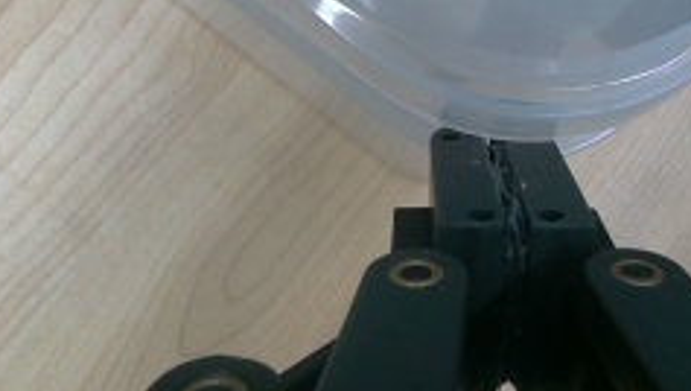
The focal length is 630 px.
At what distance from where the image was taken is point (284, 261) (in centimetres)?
20.8

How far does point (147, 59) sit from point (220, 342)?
0.094 metres

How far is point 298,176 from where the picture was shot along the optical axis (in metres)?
0.210

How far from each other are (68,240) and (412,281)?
0.164m

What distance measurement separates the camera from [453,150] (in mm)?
116

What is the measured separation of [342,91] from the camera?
0.211 meters

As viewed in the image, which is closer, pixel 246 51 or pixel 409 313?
pixel 409 313

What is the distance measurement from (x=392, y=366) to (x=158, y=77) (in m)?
0.173

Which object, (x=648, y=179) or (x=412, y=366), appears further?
(x=648, y=179)

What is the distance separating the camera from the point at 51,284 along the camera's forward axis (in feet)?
0.692

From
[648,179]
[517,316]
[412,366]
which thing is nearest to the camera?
[412,366]

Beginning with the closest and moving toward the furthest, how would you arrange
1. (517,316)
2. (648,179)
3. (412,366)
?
(412,366), (517,316), (648,179)

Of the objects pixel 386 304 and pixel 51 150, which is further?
pixel 51 150

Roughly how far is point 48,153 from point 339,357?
178 mm

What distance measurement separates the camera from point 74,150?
21.4 centimetres

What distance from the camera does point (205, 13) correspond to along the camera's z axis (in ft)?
0.699

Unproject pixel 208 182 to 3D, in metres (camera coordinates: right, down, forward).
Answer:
(-0.043, -0.004, 0.211)

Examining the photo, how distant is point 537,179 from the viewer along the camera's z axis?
97 millimetres

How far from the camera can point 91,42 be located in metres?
0.216

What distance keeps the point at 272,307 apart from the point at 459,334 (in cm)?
14.7

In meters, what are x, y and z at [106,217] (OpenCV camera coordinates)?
(-0.074, 0.007, 0.212)

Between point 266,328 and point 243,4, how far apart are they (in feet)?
0.346

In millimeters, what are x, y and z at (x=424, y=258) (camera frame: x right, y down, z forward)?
(10, 8, 82)
